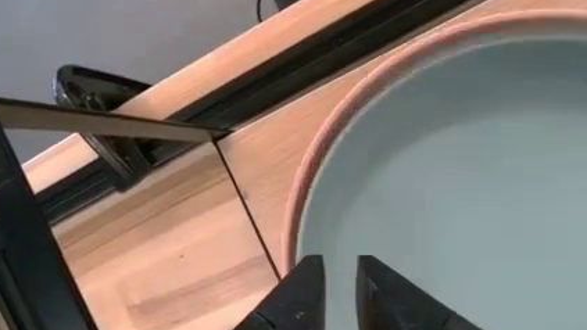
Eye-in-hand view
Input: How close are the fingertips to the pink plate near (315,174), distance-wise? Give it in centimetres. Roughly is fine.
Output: 7 centimetres
